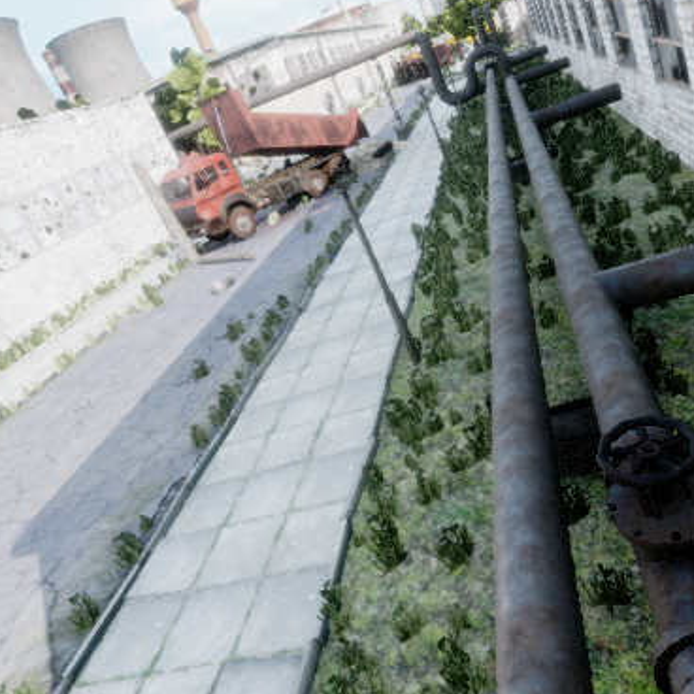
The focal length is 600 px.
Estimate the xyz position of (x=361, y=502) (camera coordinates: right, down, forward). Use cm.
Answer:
(22, 189, 788)

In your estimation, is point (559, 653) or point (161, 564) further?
point (161, 564)

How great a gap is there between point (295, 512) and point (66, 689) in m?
2.94

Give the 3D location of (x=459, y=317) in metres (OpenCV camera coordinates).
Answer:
(2.05, -0.57, 10.72)

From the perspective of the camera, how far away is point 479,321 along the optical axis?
1063 centimetres

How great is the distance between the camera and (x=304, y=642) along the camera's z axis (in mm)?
6465

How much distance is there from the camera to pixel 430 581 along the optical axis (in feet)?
20.8

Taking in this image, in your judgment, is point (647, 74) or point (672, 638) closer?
point (672, 638)

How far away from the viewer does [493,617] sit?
5.69 m

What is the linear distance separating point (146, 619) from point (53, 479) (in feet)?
18.8

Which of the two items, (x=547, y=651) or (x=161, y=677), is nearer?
(x=547, y=651)

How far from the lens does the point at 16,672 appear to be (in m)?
8.11

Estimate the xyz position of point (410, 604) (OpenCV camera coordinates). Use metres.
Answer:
(0.66, 2.47, 6.24)

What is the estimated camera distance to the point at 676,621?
3.61 metres

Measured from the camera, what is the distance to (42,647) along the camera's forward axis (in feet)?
27.2

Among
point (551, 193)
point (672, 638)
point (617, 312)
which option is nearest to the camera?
point (672, 638)

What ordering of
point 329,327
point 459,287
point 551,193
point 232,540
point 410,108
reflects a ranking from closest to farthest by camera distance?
point 232,540 → point 551,193 → point 459,287 → point 329,327 → point 410,108

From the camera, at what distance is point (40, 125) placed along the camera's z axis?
27851 millimetres

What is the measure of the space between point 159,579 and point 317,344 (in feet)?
18.7

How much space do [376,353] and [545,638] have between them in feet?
25.1

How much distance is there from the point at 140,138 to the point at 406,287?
26646mm

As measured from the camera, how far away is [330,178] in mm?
28463

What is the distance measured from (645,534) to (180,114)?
4261 cm
